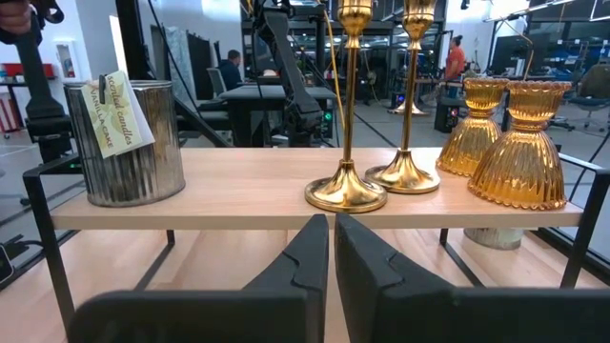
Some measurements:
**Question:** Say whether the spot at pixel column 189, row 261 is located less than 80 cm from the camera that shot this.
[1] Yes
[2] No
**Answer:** [1] Yes

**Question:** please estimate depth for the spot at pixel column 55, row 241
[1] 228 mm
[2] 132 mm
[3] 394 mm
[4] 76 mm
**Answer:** [1] 228 mm

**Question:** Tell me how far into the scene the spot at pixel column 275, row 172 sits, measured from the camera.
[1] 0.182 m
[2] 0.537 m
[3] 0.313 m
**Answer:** [3] 0.313 m

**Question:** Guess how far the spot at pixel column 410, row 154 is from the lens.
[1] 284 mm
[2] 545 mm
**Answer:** [1] 284 mm

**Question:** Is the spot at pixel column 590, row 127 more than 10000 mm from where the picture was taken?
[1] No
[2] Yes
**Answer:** [1] No

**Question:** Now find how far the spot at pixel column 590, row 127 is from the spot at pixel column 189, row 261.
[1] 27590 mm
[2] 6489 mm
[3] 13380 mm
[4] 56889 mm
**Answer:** [2] 6489 mm

